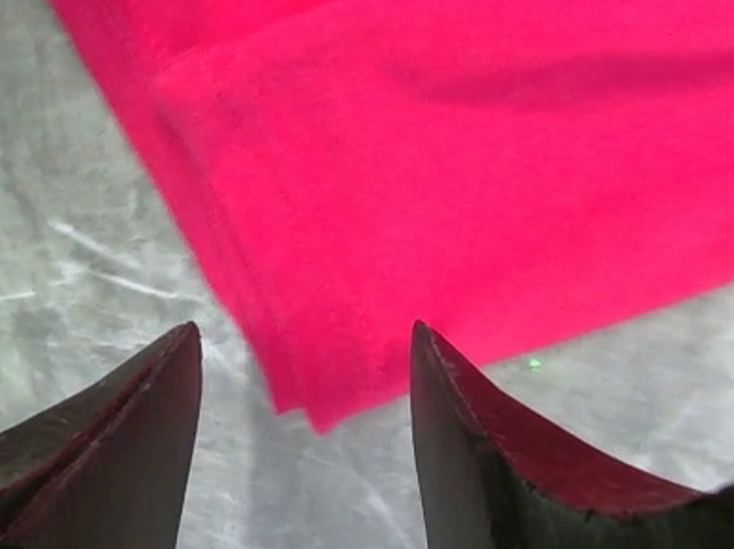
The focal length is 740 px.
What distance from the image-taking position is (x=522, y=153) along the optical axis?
16.4cm

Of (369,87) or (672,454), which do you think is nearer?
(369,87)

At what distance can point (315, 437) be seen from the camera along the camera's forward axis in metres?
0.19

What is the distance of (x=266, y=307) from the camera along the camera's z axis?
0.588ft

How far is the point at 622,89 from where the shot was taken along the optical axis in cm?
15.7

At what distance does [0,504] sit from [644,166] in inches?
5.53

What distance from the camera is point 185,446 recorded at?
13.3 cm

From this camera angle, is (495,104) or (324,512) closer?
(495,104)

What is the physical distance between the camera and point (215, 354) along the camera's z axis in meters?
0.18

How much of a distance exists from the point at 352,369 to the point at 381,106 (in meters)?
0.06

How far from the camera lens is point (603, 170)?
0.533 feet

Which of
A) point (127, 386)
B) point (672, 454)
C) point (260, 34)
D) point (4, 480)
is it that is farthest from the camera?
point (672, 454)

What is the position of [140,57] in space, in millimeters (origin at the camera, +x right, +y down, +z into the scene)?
(-51, -49, 161)

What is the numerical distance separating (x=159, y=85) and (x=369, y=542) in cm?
12.9

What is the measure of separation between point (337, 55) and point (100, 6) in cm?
5.4

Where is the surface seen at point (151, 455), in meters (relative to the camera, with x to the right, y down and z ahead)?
(-0.031, 0.026, 0.107)

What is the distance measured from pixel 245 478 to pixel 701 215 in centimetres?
12.8

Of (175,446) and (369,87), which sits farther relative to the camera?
(369,87)

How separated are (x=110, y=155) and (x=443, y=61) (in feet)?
0.26

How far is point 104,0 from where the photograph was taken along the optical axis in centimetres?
15.8

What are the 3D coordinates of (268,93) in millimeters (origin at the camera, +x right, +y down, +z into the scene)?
(-22, -40, 162)

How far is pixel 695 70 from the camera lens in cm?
15.2

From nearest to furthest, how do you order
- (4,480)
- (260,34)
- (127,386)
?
(4,480) → (127,386) → (260,34)
